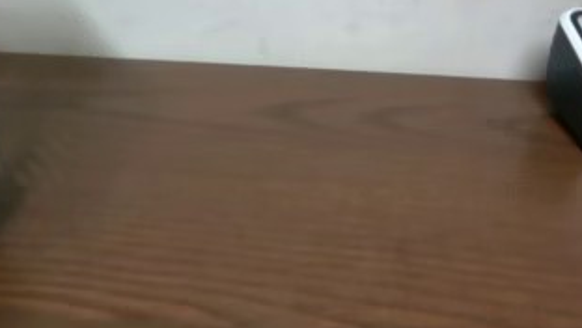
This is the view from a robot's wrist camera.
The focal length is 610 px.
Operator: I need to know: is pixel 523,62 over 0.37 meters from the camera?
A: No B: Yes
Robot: B: Yes
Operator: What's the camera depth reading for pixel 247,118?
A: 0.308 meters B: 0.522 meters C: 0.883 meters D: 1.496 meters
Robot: B: 0.522 meters
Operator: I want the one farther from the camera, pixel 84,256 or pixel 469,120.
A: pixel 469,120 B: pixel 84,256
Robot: A: pixel 469,120
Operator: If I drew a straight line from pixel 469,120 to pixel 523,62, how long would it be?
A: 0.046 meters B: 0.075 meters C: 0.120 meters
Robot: C: 0.120 meters
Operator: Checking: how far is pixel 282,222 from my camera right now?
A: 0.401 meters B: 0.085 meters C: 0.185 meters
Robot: A: 0.401 meters
